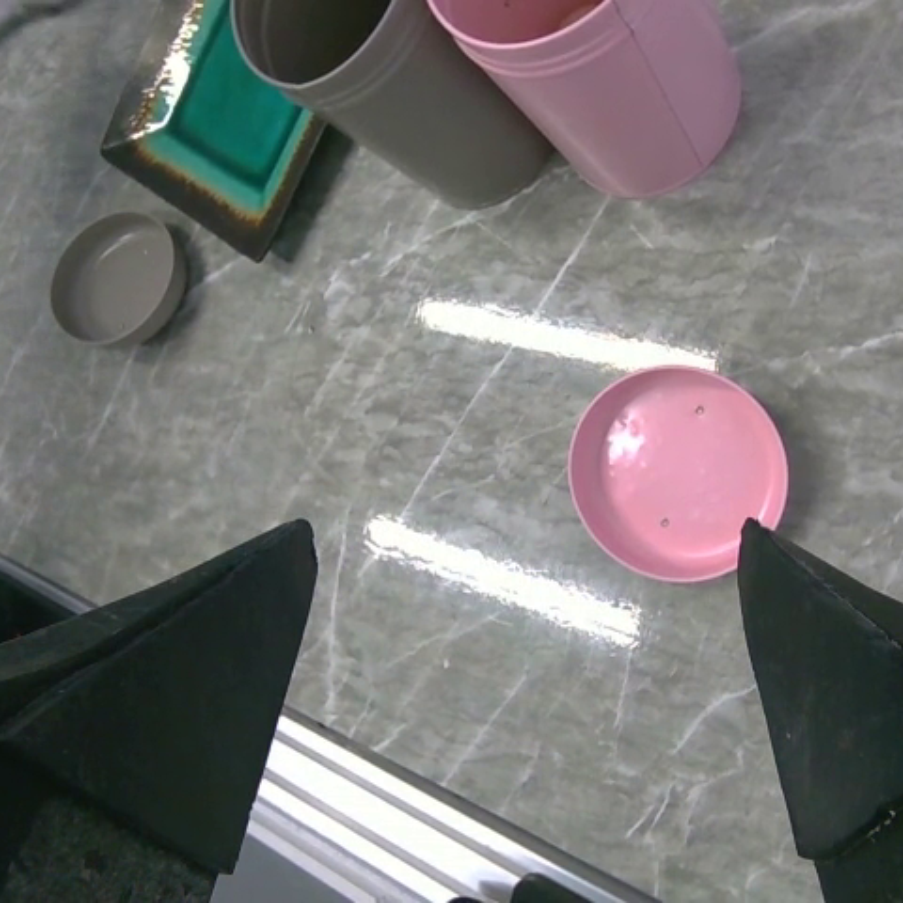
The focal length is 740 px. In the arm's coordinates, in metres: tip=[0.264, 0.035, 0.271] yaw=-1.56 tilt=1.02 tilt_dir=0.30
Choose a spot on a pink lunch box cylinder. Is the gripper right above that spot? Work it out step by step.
Pink lunch box cylinder: pixel (629, 83)
Spot straight below the gripper: (752, 519)
Gap right in the picture ≈ -0.028 m
Gap up in the picture ≈ 0.185 m
Picture right, in the arm's axes = (cos(yaw), sin(yaw)) = (cos(-1.56), sin(-1.56)) = (0.011, -1.000)
Picture up, in the arm's axes = (-sin(yaw), cos(yaw)) = (1.000, 0.011)
Move = gap right × picture right + gap up × picture up = -0.028 × (0.011, -1.000) + 0.185 × (1.000, 0.011) = (0.185, 0.030) m
New position = tip + move = (0.264, 0.035) + (0.185, 0.030) = (0.449, 0.065) m
Length of the move = √(0.185² + 0.030²) = 0.187 m
Lined up (within 0.02 m)? 0.187 ≥ 0.02, so no
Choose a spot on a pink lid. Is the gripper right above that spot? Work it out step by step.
Pink lid: pixel (678, 456)
Spot straight below the gripper: (752, 519)
Gap right in the picture ≈ -0.036 m
Gap up in the picture ≈ 0.032 m
Picture right, in the arm's axes = (cos(yaw), sin(yaw)) = (cos(-1.56), sin(-1.56)) = (0.011, -1.000)
Picture up, in the arm's axes = (-sin(yaw), cos(yaw)) = (1.000, 0.011)
Move = gap right × picture right + gap up × picture up = -0.036 × (0.011, -1.000) + 0.032 × (1.000, 0.011) = (0.032, 0.036) m
New position = tip + move = (0.264, 0.035) + (0.032, 0.036) = (0.296, 0.071) m
Length of the move = √(0.032² + 0.036²) = 0.048 m
Lined up (within 0.02 m)? 0.048 ≥ 0.02, so no
